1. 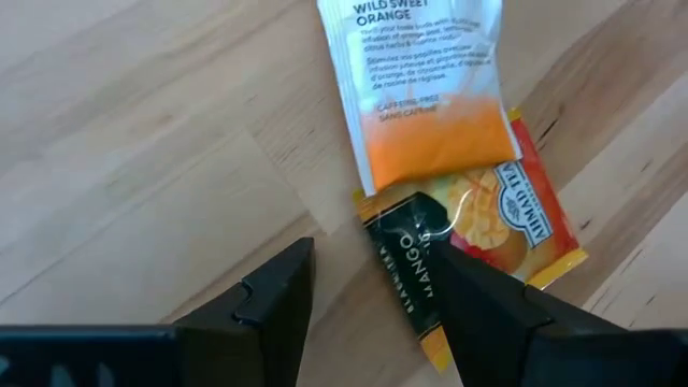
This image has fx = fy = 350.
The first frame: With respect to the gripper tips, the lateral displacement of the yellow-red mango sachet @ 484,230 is 3.5 centimetres to the right.
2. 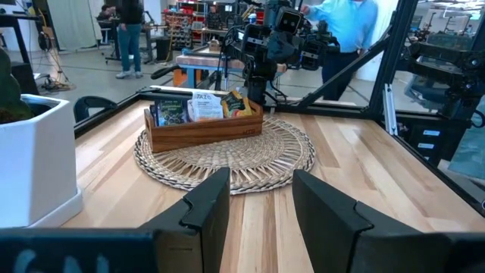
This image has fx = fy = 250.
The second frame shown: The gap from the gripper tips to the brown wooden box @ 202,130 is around 40.8 centimetres.
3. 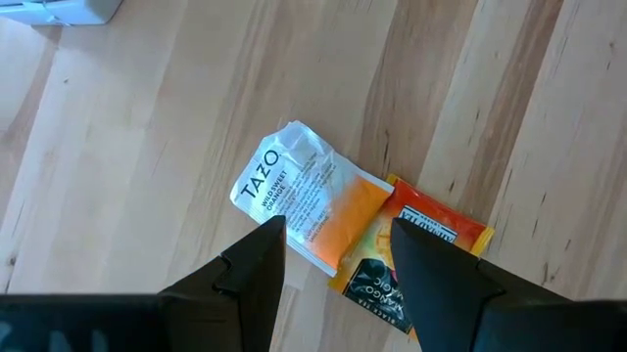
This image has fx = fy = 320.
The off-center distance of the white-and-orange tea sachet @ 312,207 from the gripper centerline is 1.2 centimetres to the left.
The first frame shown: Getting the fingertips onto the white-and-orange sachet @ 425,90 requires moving 1.4 centimetres to the right, 4.9 centimetres up and 1.5 centimetres forward.
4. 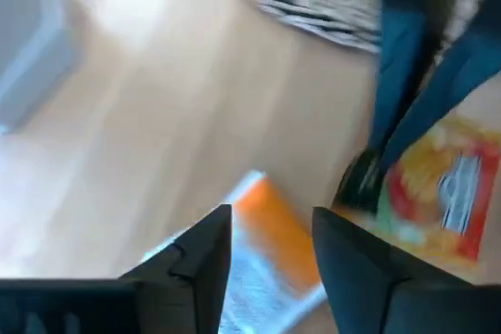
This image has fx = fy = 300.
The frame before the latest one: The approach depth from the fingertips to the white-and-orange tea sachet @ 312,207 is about 7.1 centimetres.
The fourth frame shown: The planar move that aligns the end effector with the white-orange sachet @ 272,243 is 0.0 centimetres to the left and 2.4 centimetres down.
